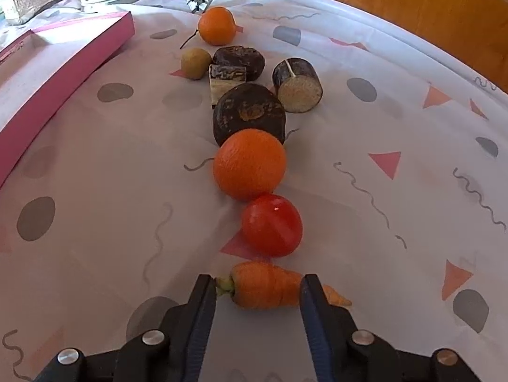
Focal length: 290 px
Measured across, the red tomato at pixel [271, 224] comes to 3 cm.
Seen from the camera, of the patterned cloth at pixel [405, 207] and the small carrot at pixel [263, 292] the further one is the patterned cloth.
